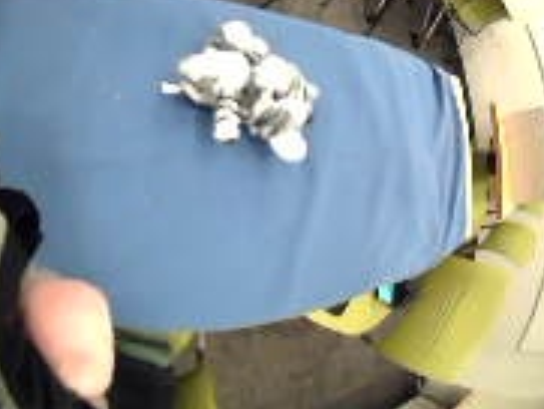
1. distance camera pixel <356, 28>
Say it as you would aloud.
One hundred sixteen centimetres
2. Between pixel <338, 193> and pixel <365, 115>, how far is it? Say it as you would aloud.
Fourteen centimetres
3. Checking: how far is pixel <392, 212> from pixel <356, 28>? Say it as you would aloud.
One hundred forty-five centimetres
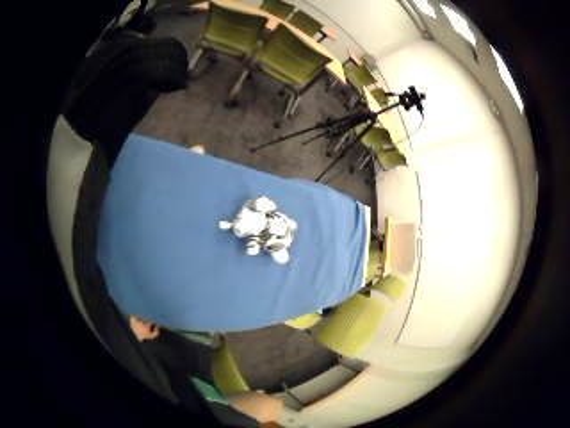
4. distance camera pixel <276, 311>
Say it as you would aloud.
Thirty-five centimetres
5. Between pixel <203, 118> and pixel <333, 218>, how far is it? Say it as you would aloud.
One hundred twenty-two centimetres
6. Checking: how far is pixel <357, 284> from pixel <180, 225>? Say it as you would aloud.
Seventy-nine centimetres
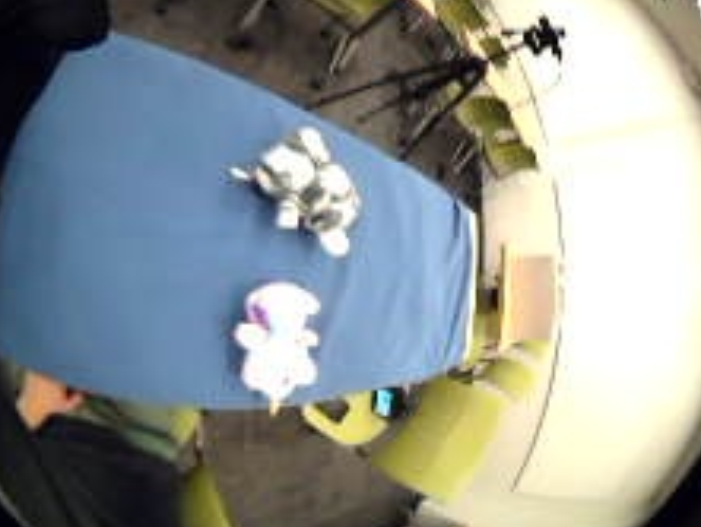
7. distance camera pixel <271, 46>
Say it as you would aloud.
Ninety-nine centimetres
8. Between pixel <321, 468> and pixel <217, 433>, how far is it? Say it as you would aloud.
Seventy-seven centimetres
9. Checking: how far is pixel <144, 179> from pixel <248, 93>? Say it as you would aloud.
Twenty centimetres
